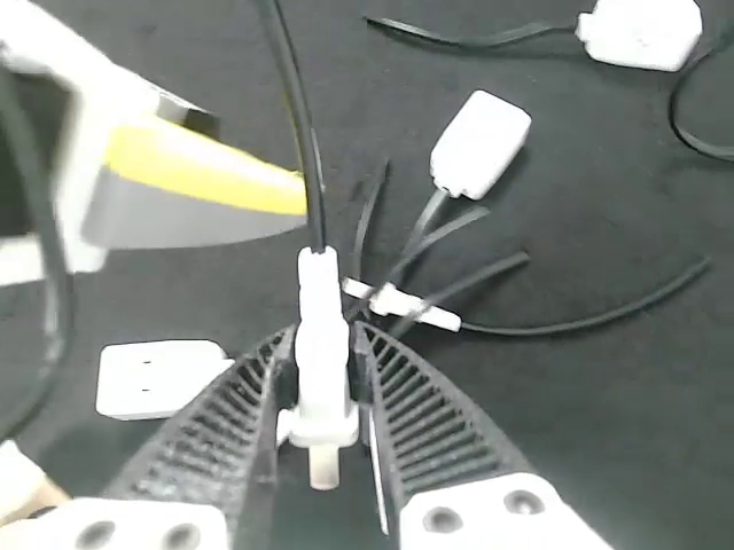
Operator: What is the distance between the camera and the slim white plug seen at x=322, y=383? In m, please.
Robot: 0.123 m
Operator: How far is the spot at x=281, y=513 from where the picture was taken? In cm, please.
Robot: 21.3 cm
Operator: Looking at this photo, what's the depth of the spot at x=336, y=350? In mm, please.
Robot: 126 mm
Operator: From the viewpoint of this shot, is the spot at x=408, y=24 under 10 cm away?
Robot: no
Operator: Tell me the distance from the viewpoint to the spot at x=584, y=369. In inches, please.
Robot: 9.0 in
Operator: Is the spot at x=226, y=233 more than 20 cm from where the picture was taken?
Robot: no
